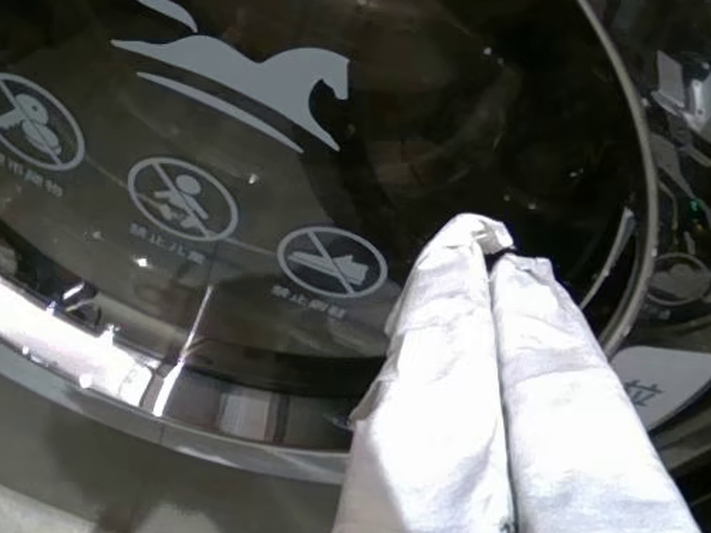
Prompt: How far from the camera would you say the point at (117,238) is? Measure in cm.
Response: 53.4 cm

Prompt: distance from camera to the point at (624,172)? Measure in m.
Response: 0.370 m

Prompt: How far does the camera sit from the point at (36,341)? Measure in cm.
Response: 59.2 cm

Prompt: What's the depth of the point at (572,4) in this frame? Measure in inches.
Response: 12.6 in

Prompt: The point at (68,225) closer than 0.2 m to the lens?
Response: No

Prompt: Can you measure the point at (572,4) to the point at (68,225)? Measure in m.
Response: 0.329 m

